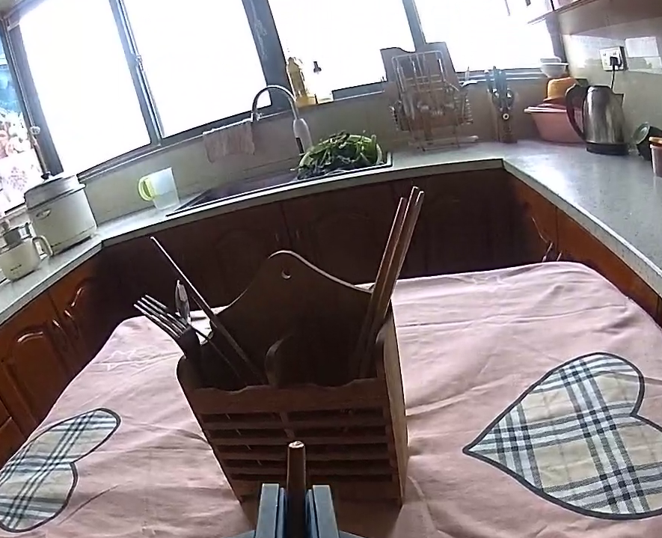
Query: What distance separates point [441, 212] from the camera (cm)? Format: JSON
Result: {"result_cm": 141.2}
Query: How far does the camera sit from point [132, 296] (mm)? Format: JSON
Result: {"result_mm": 1659}
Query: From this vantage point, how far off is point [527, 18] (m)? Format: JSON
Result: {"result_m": 1.429}
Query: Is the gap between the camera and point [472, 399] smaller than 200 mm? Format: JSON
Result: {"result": false}
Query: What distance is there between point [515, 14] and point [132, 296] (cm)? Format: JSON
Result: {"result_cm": 188.5}
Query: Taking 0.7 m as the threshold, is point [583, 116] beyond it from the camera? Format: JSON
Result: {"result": true}
